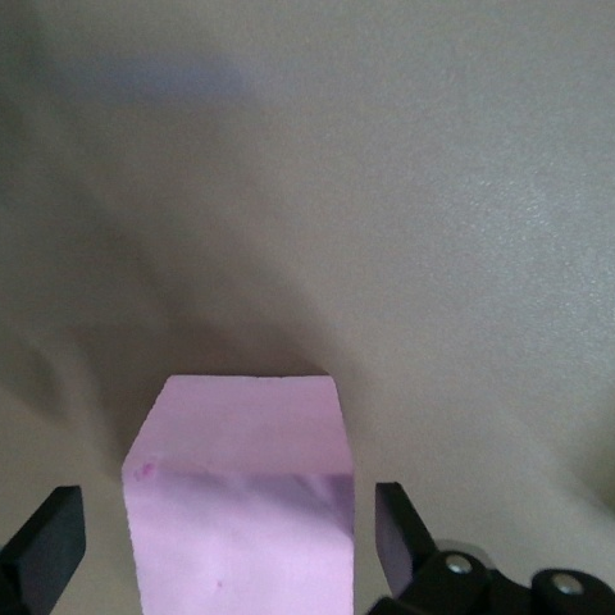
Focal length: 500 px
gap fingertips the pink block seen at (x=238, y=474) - 4 cm
